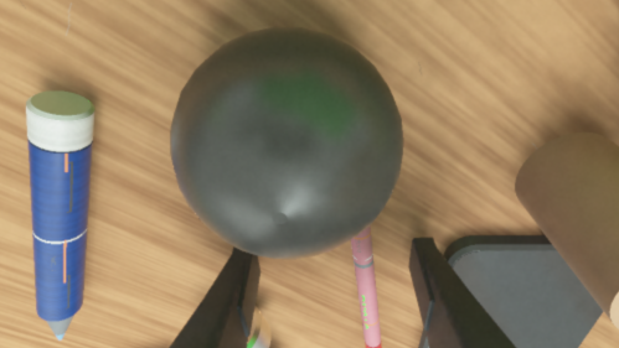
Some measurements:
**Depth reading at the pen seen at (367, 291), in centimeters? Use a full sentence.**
Measured from the camera, the pen seen at (367, 291) is 14.6 cm away.

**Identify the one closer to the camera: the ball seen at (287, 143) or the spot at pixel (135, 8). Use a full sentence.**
For the ball seen at (287, 143) versus the spot at pixel (135, 8), closer to the camera is the ball seen at (287, 143).

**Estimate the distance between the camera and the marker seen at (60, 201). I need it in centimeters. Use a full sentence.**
The camera depth at the marker seen at (60, 201) is 11.4 cm.

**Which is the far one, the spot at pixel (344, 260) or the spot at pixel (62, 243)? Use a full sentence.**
Of the spot at pixel (344, 260) and the spot at pixel (62, 243), the more distant from the viewpoint is the spot at pixel (344, 260).

